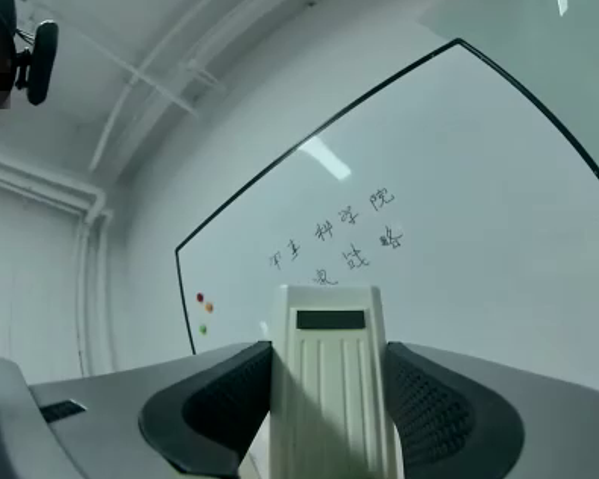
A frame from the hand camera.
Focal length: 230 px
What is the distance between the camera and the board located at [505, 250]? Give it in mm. 310 mm.
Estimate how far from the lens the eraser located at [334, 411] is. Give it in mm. 90 mm.
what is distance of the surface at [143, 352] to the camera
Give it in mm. 1614 mm.
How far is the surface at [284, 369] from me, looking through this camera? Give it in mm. 101 mm.
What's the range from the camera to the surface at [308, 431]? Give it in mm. 86 mm.
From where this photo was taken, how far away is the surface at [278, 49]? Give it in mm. 1454 mm.
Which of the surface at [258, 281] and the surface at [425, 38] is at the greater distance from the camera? The surface at [425, 38].
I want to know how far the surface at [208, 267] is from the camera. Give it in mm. 759 mm.
